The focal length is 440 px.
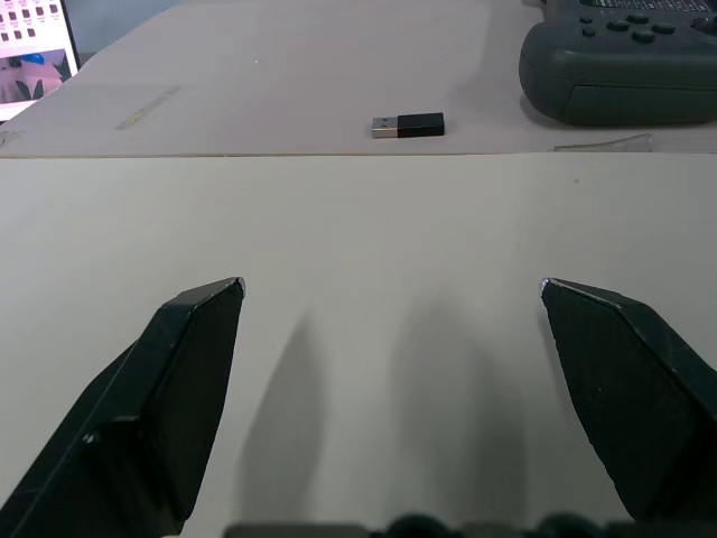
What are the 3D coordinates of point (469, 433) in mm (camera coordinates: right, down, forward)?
(26, 38, 103)

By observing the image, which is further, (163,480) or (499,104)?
(499,104)

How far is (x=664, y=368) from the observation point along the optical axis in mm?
64

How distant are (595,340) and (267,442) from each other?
77 mm

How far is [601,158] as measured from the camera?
176 mm

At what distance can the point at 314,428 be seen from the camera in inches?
4.28

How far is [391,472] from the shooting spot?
3.91 inches

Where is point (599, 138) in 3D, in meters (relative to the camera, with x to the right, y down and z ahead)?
(0.105, -0.058, 0.190)

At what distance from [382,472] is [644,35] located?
192 millimetres

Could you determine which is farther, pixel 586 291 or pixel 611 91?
pixel 611 91

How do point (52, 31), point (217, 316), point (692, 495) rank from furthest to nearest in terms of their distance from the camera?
1. point (52, 31)
2. point (217, 316)
3. point (692, 495)

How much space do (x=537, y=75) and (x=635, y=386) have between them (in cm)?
16.0

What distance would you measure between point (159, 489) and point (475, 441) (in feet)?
0.22

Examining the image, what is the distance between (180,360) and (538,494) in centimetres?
7.6

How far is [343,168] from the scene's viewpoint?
0.632ft

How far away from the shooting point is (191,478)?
0.07 m

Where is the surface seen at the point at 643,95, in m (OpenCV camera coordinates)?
(0.116, -0.072, 0.177)

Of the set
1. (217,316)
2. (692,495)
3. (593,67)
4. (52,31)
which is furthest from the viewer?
(52,31)

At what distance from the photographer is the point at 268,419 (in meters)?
0.11

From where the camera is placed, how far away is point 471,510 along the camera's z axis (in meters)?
0.09

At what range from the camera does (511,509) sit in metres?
0.09

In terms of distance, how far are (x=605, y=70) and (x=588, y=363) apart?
0.476 ft

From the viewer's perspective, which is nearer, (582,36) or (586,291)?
(586,291)
